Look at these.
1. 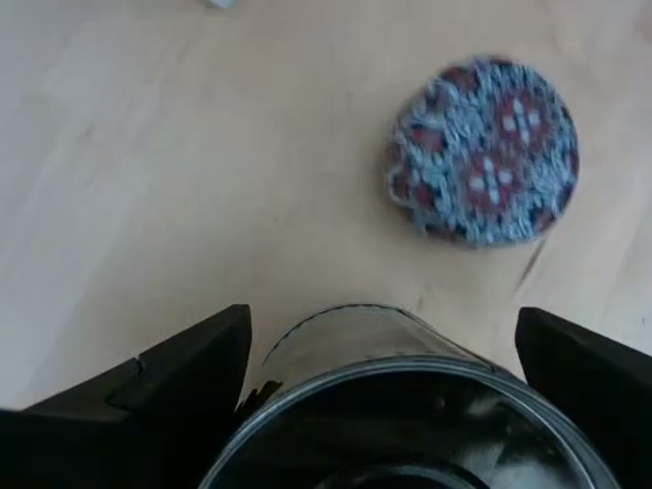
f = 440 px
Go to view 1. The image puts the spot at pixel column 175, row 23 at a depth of 16.3 cm.
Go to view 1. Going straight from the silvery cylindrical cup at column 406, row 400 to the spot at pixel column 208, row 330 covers 4.1 cm.
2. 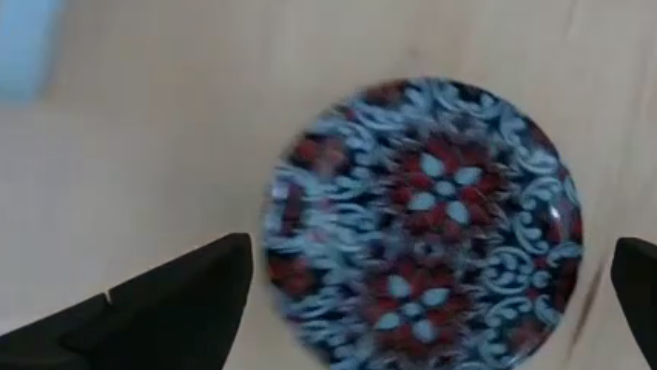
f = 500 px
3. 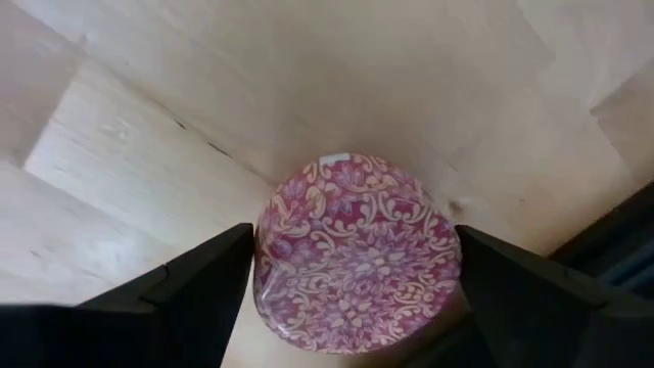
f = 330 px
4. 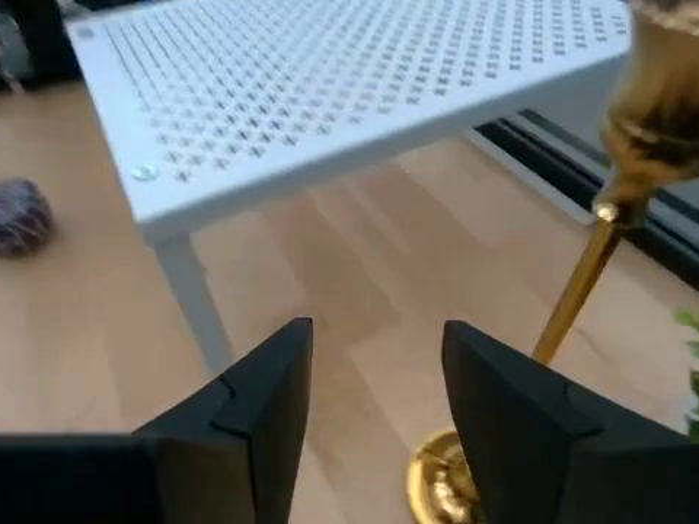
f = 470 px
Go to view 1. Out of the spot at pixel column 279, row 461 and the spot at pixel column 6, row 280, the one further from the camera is the spot at pixel column 6, row 280.
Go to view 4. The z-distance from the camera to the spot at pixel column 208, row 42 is 27.7 cm.
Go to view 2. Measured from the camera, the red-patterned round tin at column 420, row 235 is 9.4 cm away.
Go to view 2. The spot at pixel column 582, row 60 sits 12.9 cm from the camera.
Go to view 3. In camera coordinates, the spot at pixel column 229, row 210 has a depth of 11.9 cm.
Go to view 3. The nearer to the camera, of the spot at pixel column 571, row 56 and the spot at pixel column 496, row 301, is the spot at pixel column 496, row 301.
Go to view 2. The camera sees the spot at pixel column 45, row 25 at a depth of 14.2 cm.
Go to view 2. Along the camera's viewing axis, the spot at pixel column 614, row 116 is 12.9 cm out.
